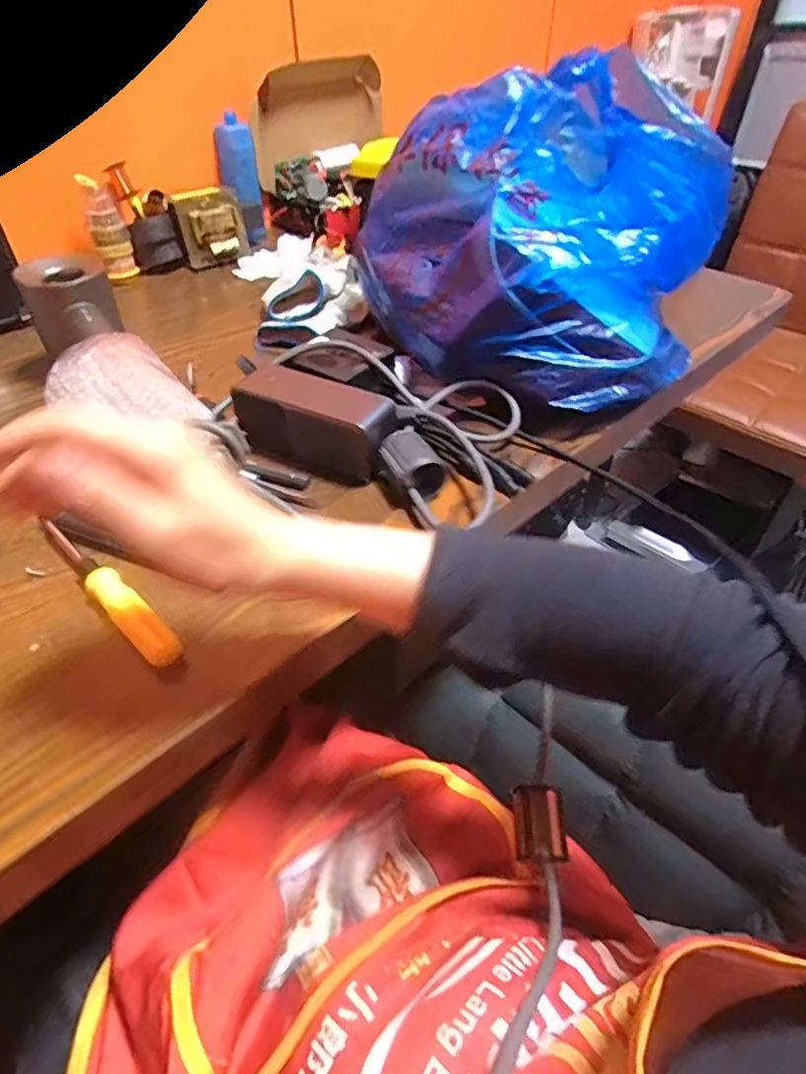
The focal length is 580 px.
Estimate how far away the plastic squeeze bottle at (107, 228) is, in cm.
73.0
